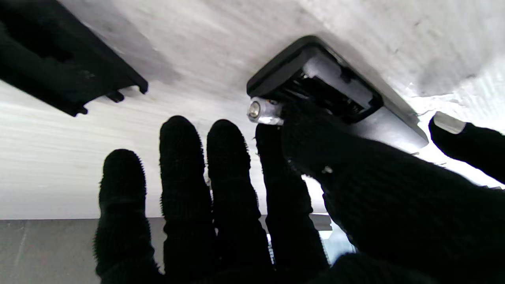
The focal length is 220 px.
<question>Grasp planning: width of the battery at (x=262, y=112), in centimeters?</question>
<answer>about 1.4 cm</answer>
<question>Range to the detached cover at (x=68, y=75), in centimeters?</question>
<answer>about 7.6 cm</answer>
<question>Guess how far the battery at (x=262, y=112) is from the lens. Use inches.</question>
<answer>about 3.5 in</answer>
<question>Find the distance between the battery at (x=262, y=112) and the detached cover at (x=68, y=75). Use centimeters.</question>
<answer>about 7.2 cm</answer>
